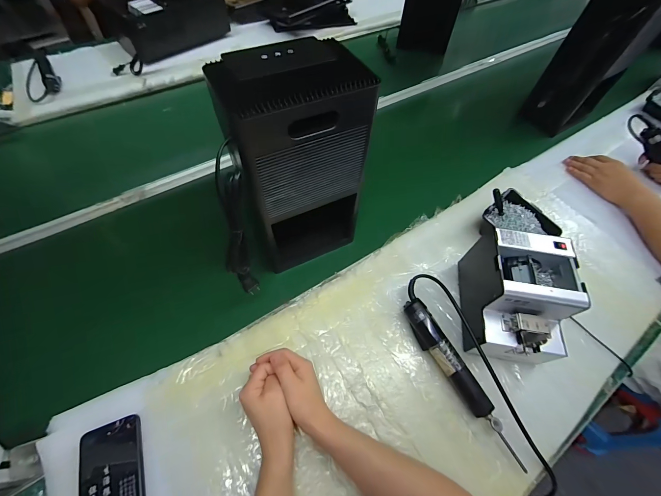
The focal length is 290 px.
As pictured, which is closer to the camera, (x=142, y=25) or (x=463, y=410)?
(x=463, y=410)

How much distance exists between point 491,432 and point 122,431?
1.793 ft

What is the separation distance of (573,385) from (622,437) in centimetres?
81.1

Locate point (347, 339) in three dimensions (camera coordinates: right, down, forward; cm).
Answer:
(3.1, 16.2, 51.6)

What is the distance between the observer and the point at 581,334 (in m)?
0.532

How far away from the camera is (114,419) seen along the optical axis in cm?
43.0

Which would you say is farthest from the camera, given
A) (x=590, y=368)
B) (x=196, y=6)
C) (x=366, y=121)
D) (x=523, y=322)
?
(x=196, y=6)

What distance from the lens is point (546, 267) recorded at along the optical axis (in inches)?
19.55

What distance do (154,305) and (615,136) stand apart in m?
1.392

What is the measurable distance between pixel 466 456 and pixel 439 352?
0.151 metres

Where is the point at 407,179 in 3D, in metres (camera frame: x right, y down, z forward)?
(0.268, -0.239, 1.012)

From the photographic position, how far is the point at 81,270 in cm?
60.2

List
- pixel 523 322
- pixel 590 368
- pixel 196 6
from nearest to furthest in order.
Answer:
pixel 523 322
pixel 590 368
pixel 196 6

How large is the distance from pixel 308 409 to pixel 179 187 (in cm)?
58.9

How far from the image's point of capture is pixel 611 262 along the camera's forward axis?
2.139 ft

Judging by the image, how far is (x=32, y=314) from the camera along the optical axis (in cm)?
54.6

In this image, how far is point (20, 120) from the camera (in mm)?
798

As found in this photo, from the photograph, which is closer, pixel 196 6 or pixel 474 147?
pixel 474 147

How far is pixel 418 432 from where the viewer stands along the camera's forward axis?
0.449m

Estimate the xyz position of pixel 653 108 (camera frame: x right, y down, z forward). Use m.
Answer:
(1.090, -0.471, 0.984)

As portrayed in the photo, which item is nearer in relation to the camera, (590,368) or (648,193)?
(590,368)

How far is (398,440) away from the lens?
0.441 metres

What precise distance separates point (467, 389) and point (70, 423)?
0.594 metres
